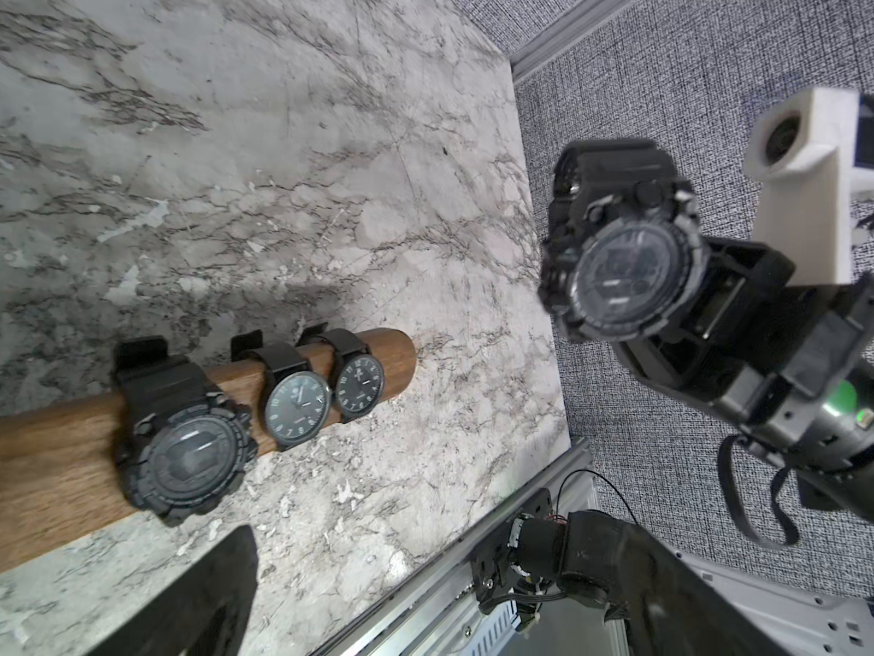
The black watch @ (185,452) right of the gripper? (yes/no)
No.
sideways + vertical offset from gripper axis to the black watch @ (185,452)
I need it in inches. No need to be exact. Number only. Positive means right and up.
[-4, -1]
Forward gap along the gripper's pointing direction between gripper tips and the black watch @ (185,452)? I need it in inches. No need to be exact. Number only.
2
